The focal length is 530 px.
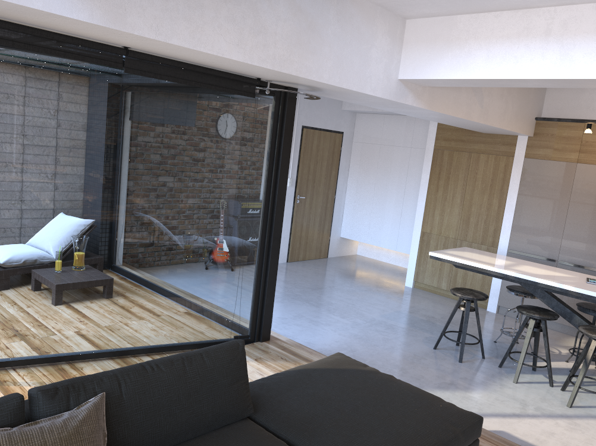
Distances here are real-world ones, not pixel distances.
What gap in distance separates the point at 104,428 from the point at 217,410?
1.76ft

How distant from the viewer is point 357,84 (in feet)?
12.5

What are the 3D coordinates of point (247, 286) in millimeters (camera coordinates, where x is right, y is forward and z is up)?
(-401, 4204, -509)

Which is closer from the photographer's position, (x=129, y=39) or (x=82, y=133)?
(x=129, y=39)

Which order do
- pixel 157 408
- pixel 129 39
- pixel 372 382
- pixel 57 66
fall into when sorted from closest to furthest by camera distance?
1. pixel 157 408
2. pixel 129 39
3. pixel 372 382
4. pixel 57 66

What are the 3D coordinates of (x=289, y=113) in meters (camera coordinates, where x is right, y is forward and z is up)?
(-0.06, 4.07, 0.84)

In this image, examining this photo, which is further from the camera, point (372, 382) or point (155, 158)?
point (155, 158)

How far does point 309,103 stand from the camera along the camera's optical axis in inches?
314

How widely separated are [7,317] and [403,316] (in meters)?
4.19

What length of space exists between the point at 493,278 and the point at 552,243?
86 cm

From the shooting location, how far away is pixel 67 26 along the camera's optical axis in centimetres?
253

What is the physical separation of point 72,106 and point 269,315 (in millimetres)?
2146

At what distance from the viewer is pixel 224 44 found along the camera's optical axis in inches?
115

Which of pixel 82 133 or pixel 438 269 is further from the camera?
pixel 438 269

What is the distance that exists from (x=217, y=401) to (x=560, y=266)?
523 cm

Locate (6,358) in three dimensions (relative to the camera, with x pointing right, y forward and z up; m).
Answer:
(-1.90, 3.42, -0.88)

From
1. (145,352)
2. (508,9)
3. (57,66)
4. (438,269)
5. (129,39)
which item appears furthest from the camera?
(438,269)

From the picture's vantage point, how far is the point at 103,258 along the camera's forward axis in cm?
361

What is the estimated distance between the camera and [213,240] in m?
3.99

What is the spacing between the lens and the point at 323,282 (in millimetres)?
7264

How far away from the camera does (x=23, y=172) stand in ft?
10.8

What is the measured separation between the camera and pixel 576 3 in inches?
128

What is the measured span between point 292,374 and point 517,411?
2.15 meters
